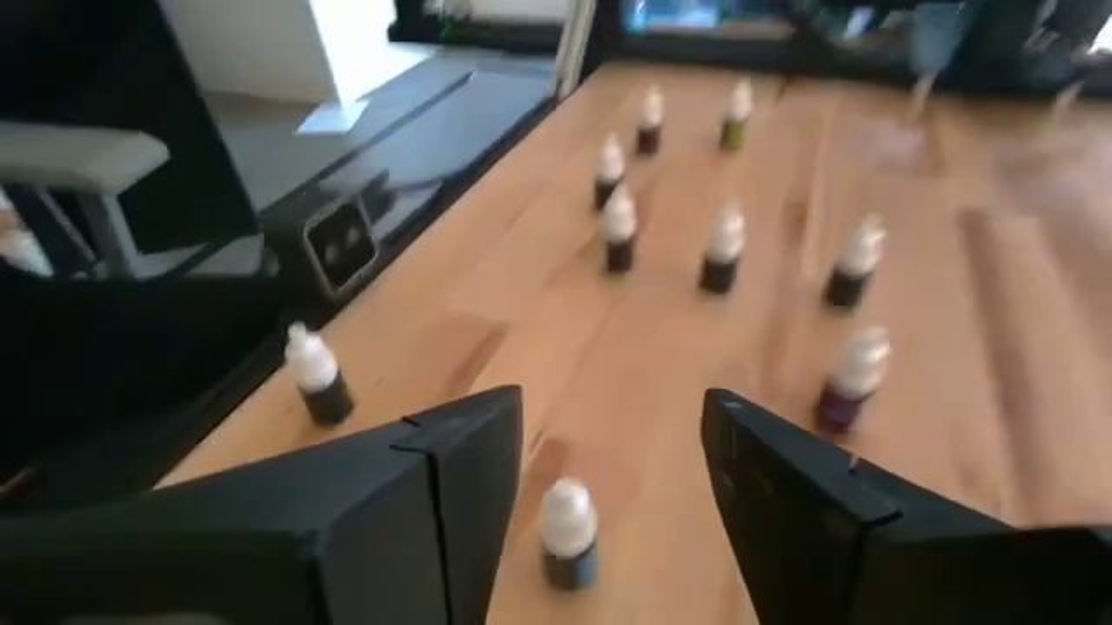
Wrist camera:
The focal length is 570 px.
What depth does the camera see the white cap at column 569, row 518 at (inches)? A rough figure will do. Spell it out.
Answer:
seven inches
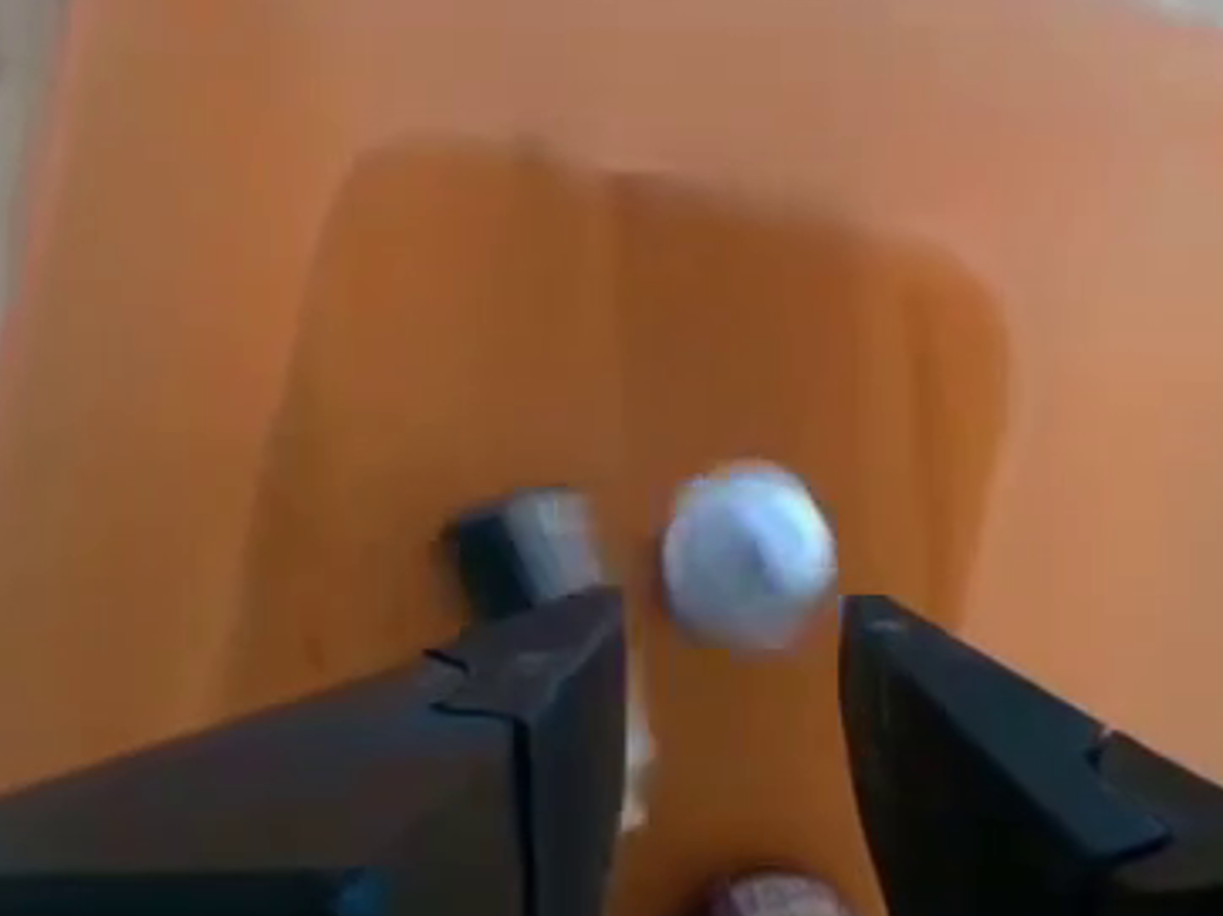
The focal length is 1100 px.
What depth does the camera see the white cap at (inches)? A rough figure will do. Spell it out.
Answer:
six inches
